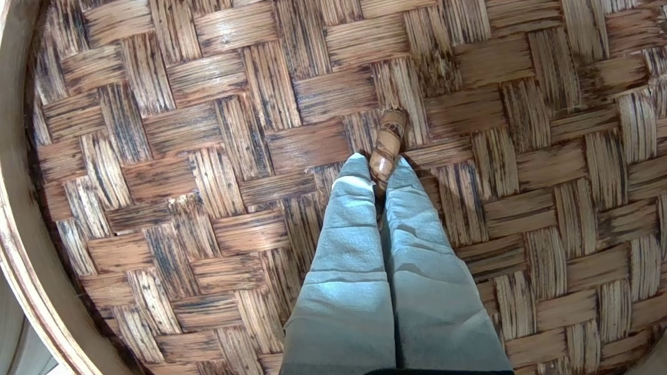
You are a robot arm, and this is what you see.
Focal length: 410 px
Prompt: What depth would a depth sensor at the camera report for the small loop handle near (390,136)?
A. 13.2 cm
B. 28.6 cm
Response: A

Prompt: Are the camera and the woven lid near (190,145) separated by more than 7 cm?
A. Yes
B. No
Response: A

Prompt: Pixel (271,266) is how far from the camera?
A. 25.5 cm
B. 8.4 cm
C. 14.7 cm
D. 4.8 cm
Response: C

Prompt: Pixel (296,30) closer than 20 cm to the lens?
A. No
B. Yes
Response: B

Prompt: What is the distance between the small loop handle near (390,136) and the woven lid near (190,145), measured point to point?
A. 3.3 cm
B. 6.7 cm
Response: B

